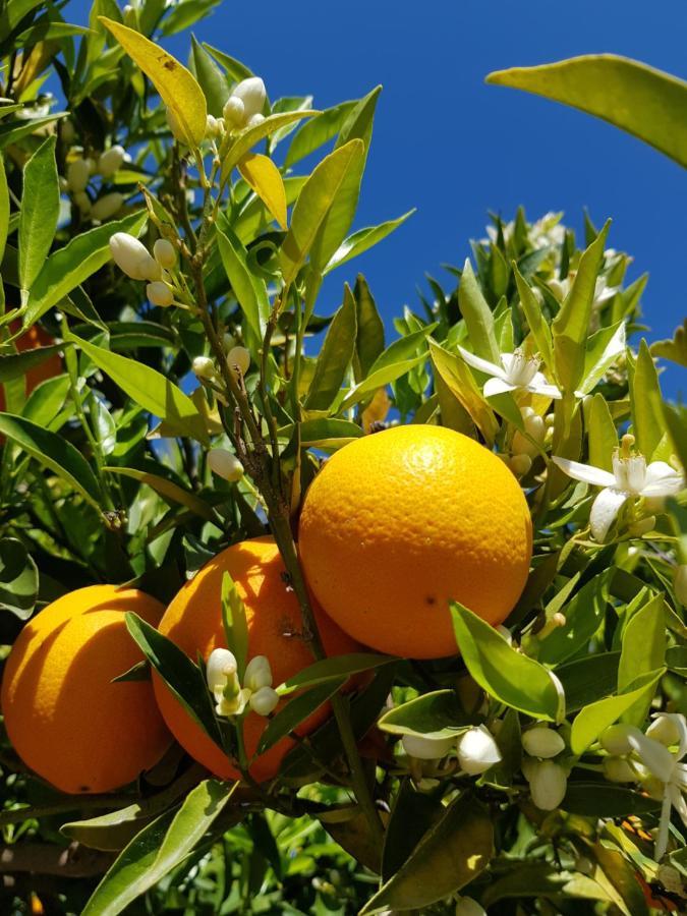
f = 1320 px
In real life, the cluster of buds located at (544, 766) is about 0.03 m long.
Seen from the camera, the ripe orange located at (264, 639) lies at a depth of 0.44 m.
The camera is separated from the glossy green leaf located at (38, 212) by 0.50 m.
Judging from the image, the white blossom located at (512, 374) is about 0.04 m long.
